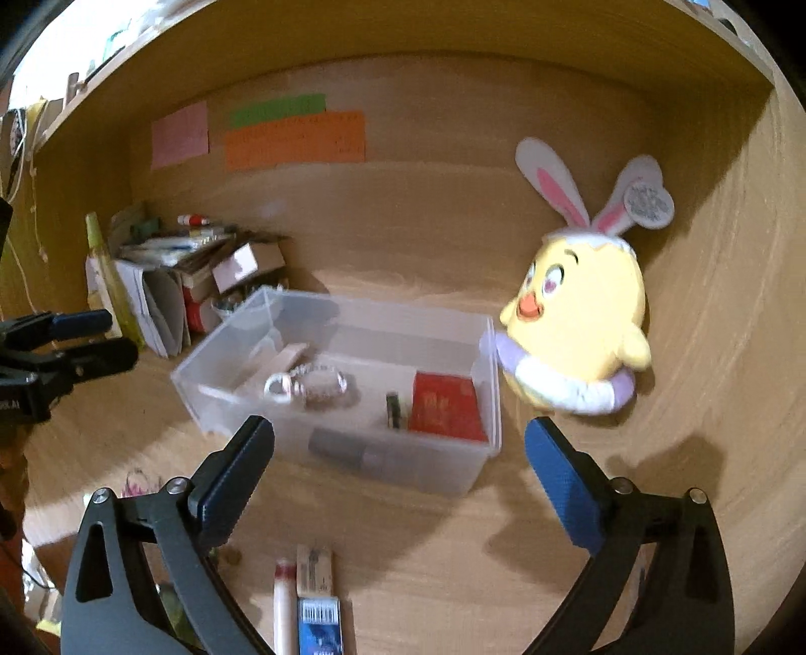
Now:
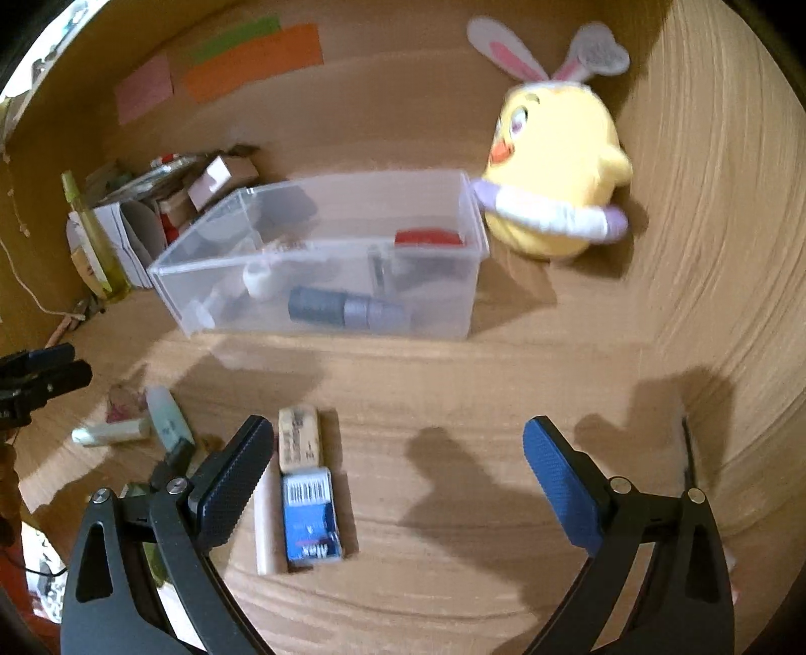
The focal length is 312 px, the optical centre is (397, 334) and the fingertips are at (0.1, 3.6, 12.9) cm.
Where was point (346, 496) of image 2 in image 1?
[350, 618]
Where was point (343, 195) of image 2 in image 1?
[368, 317]
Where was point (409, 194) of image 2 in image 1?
[434, 329]
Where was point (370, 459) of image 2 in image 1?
[371, 593]
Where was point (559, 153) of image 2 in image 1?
[585, 326]
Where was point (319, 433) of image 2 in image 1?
[331, 569]
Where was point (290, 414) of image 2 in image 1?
[308, 550]
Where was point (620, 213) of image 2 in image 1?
[628, 381]
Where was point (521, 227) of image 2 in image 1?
[535, 396]
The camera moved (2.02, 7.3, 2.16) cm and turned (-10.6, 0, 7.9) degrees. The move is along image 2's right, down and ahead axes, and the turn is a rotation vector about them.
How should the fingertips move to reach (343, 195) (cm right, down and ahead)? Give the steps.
In image 1: (368, 317)
Lens distortion: too large to triangulate
Depth ≈ 29.9 cm
Right of the camera ≈ -5.6 cm
Down from the camera ≈ -14.6 cm
From the fingertips = (right, down, depth) - fingertips = (-5.6, -14.6, 29.9) - (0.1, 3.6, 12.9) = (-5.7, -18.2, 17.0) cm
Between the fingers? no
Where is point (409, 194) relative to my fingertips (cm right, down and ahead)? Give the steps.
In image 1: (434, 329)
Lens distortion: too large to triangulate
Depth ≈ 29.5 cm
Right of the camera ≈ 1.3 cm
Down from the camera ≈ -14.3 cm
From the fingertips = (right, down, depth) - fingertips = (1.3, -14.3, 29.5) - (0.1, 3.6, 12.9) = (1.2, -17.9, 16.6) cm
Between the fingers? no
